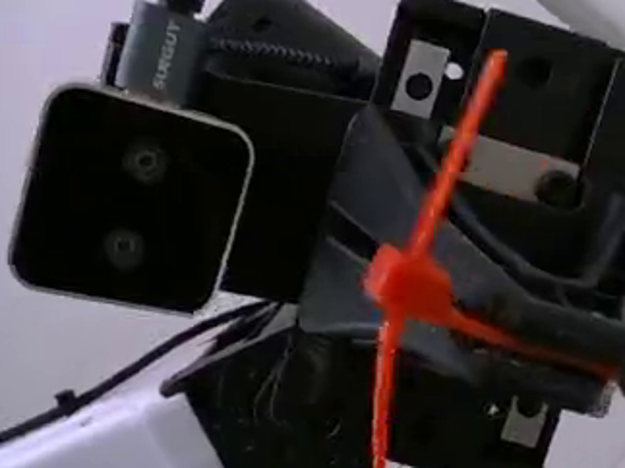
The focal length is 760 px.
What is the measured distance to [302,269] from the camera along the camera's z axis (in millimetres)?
179

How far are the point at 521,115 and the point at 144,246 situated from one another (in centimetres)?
8.2

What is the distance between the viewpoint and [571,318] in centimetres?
8.1

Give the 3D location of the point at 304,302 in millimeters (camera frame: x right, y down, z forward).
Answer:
(-1, 14, 154)

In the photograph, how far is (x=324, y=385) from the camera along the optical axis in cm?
16.0

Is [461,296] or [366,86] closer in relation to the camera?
[461,296]

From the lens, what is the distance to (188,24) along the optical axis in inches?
6.34

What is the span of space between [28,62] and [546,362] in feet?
2.791

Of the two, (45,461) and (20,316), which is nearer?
(45,461)

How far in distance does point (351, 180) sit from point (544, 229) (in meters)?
0.037

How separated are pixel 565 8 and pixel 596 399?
2.844 ft

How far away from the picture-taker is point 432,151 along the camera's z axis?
135 mm

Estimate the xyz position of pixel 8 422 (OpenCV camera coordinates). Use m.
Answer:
(-0.324, 0.203, 0.841)

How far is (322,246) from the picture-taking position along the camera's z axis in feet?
0.501

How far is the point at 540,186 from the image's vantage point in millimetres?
143

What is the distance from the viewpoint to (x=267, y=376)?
9.53 inches

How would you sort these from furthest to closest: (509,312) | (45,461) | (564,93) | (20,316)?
(20,316)
(45,461)
(564,93)
(509,312)

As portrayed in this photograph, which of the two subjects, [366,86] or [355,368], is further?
[366,86]

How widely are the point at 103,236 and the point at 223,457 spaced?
4.67 inches

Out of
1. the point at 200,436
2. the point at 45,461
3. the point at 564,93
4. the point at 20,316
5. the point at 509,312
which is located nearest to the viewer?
the point at 509,312

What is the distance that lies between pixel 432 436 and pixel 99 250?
0.268ft

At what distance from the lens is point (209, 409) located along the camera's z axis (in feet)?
0.808

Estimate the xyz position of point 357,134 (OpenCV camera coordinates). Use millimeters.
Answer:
(9, -19, 148)
